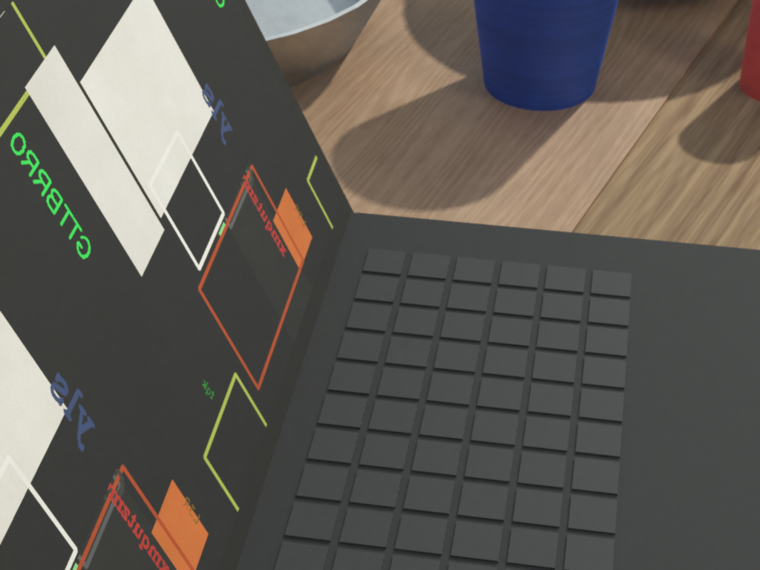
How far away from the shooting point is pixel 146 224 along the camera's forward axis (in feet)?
1.666

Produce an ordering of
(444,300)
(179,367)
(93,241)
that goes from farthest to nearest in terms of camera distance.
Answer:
1. (444,300)
2. (179,367)
3. (93,241)

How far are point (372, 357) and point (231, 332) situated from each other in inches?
2.83

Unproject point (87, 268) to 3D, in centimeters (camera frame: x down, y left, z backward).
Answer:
(-0.5, 8.9, -46.9)

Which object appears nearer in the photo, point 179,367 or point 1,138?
point 1,138

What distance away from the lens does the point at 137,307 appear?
1.609 feet

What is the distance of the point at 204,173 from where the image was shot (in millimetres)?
554

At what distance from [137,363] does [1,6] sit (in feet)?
0.383

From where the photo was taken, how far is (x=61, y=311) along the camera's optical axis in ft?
1.478

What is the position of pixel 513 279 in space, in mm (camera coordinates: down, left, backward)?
(-2, -55, -635)

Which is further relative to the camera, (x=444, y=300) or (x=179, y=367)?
(x=444, y=300)

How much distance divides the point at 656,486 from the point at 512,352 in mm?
86

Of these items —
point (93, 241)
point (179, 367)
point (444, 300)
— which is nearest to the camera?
point (93, 241)

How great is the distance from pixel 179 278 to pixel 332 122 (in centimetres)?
25.6

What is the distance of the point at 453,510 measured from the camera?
532 millimetres

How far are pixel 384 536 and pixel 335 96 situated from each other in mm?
317

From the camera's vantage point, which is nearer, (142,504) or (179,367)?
(142,504)

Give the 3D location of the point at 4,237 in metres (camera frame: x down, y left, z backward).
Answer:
(-0.013, 0.106, -0.433)

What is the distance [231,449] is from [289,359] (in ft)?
0.219

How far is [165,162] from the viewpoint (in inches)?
20.86

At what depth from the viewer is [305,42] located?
0.753 m

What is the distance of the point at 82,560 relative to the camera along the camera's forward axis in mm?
431

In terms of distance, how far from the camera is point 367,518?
0.528 meters
